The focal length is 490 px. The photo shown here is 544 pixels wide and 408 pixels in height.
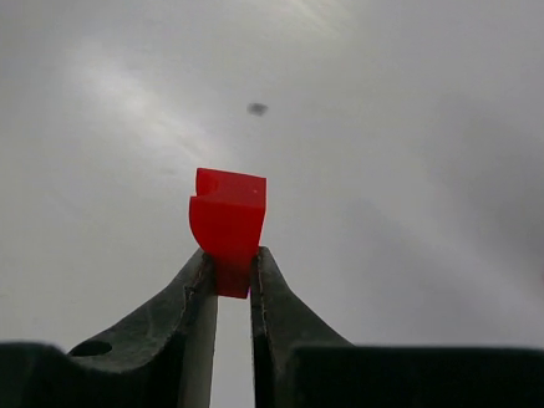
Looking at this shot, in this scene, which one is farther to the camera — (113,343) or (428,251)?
(428,251)

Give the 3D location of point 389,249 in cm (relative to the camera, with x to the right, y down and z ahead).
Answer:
(6.8, 2.7, 29.1)

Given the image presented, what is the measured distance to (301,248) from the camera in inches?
11.94

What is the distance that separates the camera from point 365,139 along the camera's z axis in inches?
11.06

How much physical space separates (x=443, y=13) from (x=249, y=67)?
0.360 ft

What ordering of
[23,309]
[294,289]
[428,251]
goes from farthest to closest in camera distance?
[23,309] > [294,289] > [428,251]

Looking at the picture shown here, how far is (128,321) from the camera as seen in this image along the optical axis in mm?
89

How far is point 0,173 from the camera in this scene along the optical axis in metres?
0.343

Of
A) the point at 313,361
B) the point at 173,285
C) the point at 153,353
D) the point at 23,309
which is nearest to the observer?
the point at 313,361

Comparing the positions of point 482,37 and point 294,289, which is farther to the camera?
point 294,289

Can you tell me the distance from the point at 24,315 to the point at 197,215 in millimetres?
304

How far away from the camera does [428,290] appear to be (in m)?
0.291

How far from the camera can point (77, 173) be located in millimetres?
329

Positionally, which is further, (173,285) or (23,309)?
(23,309)

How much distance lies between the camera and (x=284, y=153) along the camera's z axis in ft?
0.962

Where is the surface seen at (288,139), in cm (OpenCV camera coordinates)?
(0.9, -3.8, 29.1)

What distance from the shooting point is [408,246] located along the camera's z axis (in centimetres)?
28.8

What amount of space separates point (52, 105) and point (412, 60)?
23.1 cm

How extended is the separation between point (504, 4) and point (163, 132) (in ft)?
0.671

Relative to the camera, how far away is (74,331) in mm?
357

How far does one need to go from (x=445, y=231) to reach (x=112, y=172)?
0.212m

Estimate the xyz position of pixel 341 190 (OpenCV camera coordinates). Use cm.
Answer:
(4.1, -0.8, 29.0)

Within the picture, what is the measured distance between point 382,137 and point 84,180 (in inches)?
7.82
